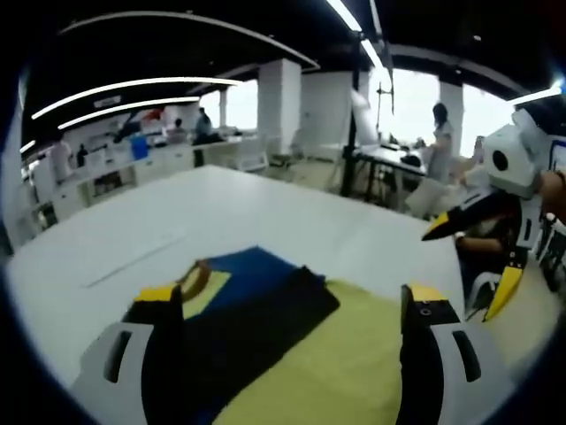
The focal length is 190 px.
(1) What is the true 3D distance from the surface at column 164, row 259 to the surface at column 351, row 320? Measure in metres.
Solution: about 0.342 m
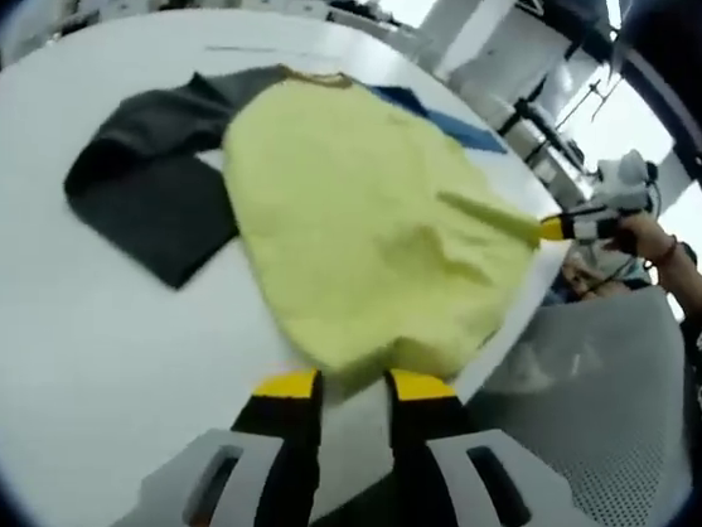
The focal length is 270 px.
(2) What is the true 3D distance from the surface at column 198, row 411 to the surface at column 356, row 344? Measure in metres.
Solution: about 0.088 m
